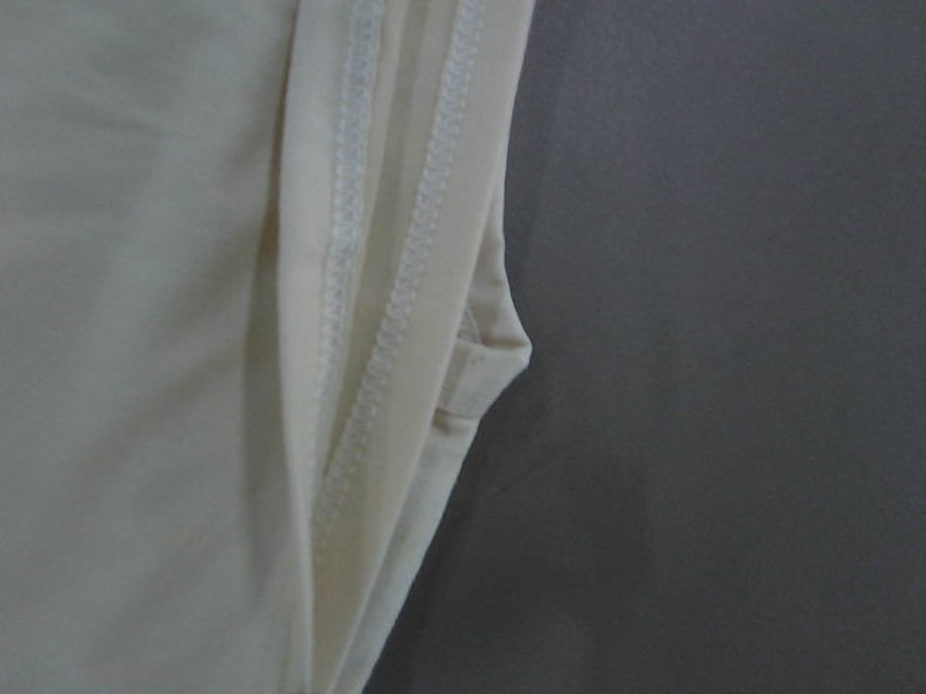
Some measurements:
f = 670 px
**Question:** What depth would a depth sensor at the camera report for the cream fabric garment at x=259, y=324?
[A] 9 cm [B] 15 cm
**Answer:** [B] 15 cm

